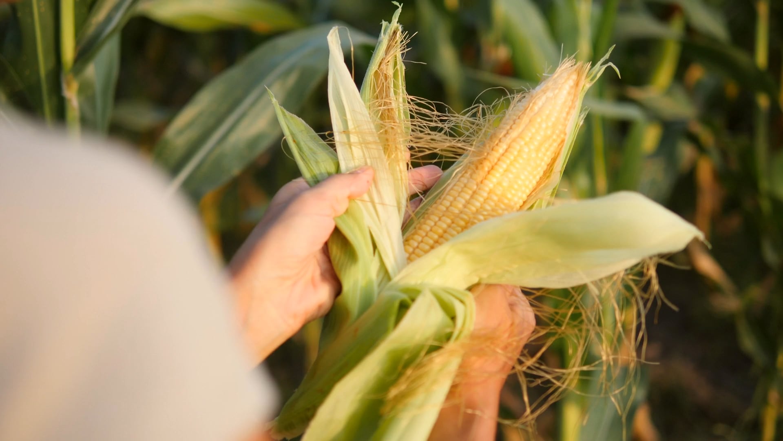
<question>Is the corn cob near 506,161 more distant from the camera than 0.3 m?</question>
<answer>Yes.</answer>
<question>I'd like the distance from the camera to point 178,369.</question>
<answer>~0.213 m.</answer>
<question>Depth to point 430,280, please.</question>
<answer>~0.417 m.</answer>
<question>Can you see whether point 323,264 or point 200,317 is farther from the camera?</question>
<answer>Point 323,264.</answer>
